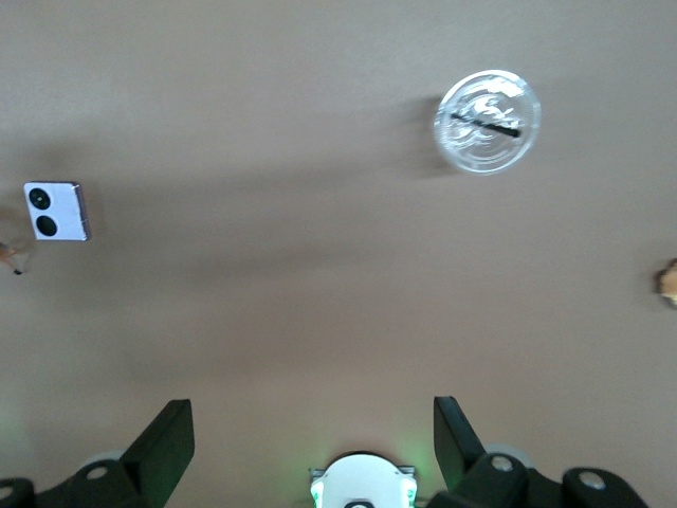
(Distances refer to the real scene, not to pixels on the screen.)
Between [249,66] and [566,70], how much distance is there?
396 mm

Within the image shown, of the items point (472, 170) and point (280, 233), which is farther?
point (280, 233)

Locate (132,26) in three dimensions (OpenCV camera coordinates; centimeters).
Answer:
(-26.4, -28.9, 51.3)

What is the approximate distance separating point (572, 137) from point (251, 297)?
1.648 feet

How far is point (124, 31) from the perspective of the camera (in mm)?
515

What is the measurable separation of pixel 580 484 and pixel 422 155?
0.492m

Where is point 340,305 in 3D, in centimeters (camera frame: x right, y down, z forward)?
(-0.2, 7.6, 62.9)

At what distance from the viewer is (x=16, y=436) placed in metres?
0.763

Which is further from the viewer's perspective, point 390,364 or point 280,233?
point 390,364

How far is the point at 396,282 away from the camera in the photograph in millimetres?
610

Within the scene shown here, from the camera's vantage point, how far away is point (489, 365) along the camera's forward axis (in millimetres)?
649

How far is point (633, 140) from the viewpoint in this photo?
0.523 m

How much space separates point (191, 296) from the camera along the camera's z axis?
25.19 inches

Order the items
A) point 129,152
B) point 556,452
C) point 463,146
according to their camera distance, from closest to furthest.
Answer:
1. point 463,146
2. point 129,152
3. point 556,452

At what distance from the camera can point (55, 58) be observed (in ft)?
1.745

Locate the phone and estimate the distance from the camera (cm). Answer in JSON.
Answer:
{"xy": [56, 212], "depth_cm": 58.6}

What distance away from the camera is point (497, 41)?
0.494m

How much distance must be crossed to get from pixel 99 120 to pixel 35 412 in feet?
1.821
